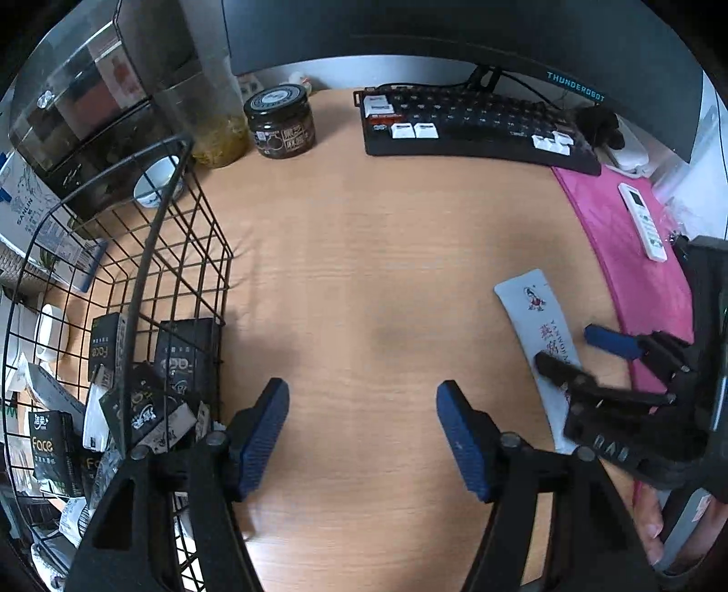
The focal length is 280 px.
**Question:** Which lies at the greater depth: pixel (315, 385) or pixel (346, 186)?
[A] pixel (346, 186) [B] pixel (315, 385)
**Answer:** [A] pixel (346, 186)

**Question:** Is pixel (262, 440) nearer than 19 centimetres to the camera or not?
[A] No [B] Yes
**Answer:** [B] Yes

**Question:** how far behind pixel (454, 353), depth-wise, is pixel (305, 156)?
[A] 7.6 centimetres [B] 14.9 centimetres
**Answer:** [A] 7.6 centimetres

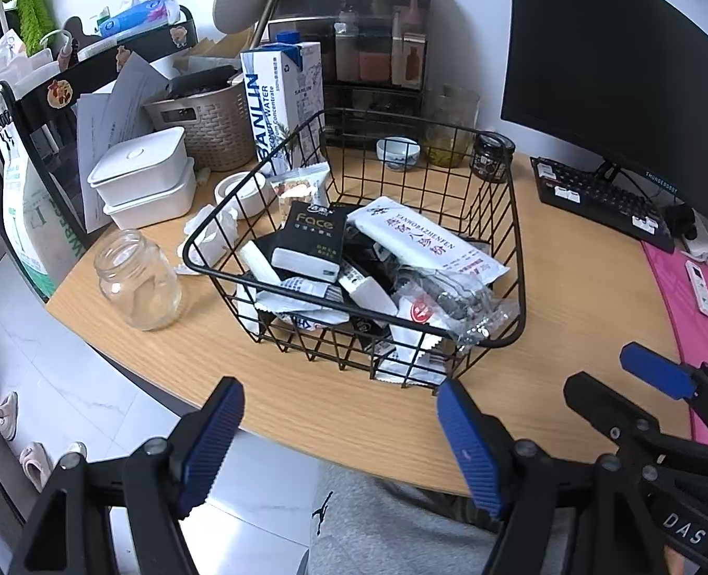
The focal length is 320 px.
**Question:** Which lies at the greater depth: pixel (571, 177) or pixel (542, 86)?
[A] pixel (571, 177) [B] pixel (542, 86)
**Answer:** [A] pixel (571, 177)

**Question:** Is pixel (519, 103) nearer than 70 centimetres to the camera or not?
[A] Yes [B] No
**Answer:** [A] Yes

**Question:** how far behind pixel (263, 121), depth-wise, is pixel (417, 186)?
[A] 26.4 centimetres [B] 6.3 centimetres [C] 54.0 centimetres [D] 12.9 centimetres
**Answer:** [B] 6.3 centimetres

